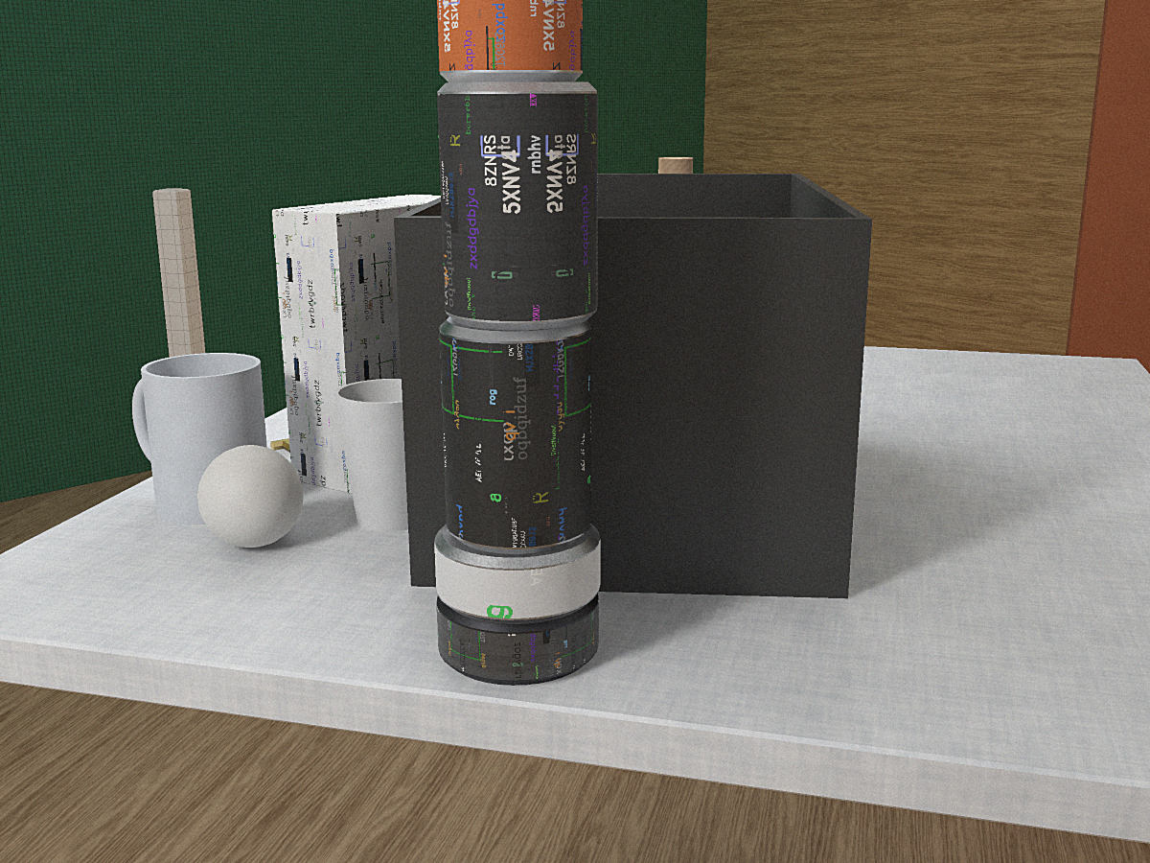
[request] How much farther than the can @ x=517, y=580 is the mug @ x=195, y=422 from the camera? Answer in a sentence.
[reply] The mug @ x=195, y=422 is more remote from the camera than the can @ x=517, y=580 by 228 millimeters.
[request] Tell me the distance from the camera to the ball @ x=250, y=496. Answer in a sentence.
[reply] From the look of it, the ball @ x=250, y=496 is 737 millimeters from the camera.
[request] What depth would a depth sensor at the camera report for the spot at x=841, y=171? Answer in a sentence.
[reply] The range from the camera to the spot at x=841, y=171 is 4377 millimeters.
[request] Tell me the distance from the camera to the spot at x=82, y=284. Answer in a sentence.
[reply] In this image, the depth of the spot at x=82, y=284 is roughly 3288 millimeters.
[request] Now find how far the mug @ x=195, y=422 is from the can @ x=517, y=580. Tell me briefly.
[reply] Straight-line distance, the can @ x=517, y=580 to the mug @ x=195, y=422: 332 millimeters.
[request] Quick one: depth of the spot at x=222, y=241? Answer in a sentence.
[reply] From the viewpoint of this photo, the spot at x=222, y=241 is 3538 millimeters away.
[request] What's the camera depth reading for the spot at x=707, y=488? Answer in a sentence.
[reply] From the look of it, the spot at x=707, y=488 is 678 millimeters from the camera.
